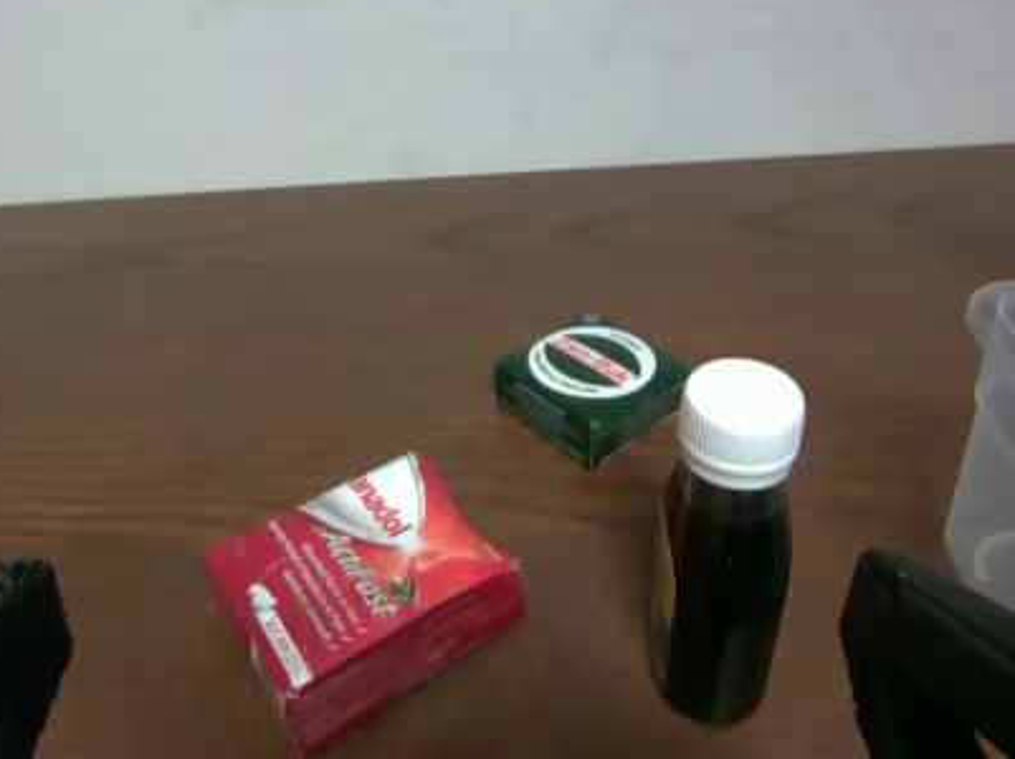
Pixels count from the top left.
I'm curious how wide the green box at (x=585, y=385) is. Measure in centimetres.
6.5
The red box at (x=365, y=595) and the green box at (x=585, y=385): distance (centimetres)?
14.2
